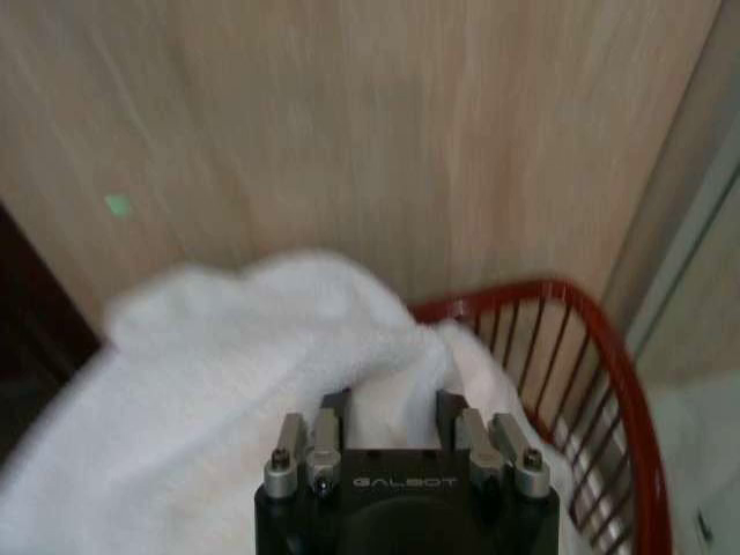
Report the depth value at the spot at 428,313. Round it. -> 33 cm
